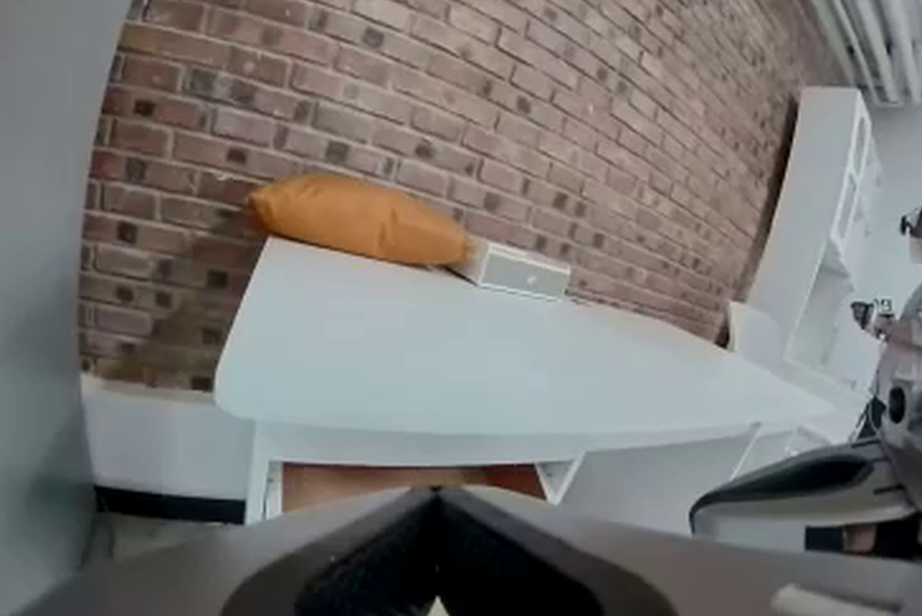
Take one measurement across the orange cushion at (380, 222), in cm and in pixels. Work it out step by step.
Actual span ~ 35.4 cm
Opposite edges: (255, 193), (467, 243)
Apparent span = sqrt((467 - 255)**2 + (243 - 193)**2) = 218 px
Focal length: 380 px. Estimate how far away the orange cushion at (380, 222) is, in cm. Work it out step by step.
Distance = focal length * actual span / apparent span = 380 * 35.4 / 218 = 61.7 cm
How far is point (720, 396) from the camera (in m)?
0.488
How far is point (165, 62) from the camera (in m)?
0.524
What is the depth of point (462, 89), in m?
0.752
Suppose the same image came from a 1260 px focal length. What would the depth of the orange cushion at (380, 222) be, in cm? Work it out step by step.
Distance = focal length * actual span / apparent span = 1260 * 35.4 / 218 = 204.6 cm
